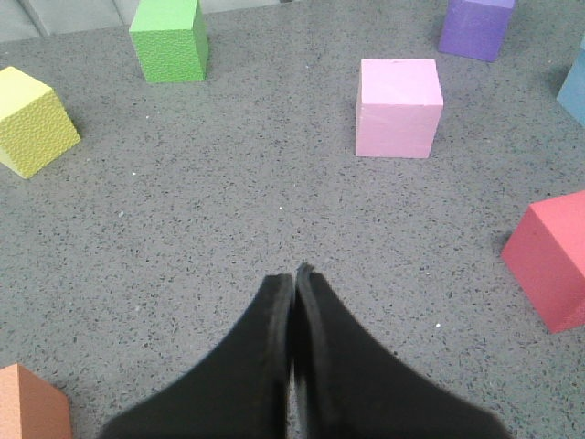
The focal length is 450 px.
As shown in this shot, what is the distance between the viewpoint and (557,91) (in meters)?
0.440

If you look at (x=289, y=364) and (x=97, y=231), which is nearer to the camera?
(x=289, y=364)

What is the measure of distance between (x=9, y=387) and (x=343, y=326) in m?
0.210

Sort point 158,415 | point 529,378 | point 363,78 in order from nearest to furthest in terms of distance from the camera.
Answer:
1. point 158,415
2. point 529,378
3. point 363,78

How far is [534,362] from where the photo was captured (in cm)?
27.8

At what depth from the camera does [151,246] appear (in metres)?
0.344

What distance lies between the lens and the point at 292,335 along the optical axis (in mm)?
109

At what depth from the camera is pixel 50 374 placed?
0.286 m

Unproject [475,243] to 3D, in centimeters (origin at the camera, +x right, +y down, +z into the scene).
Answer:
(13.5, 3.3, 33.4)

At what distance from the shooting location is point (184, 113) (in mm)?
443

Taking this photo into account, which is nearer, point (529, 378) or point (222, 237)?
point (529, 378)

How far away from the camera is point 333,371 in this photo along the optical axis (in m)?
0.072

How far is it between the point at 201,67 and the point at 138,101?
73mm

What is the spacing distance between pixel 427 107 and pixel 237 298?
0.202 metres

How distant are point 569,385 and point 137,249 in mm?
301

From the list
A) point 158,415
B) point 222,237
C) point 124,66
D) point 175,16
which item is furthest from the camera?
point 124,66

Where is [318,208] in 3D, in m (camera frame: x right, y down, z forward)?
(0.020, 0.008, 0.360)

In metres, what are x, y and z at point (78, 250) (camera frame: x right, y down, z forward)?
(-0.164, 0.039, 0.345)

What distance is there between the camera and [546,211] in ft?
0.912

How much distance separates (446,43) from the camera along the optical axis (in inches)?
18.85

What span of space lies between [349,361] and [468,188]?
322 mm

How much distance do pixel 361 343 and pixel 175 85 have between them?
0.437 metres

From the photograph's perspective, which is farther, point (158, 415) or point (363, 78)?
point (363, 78)
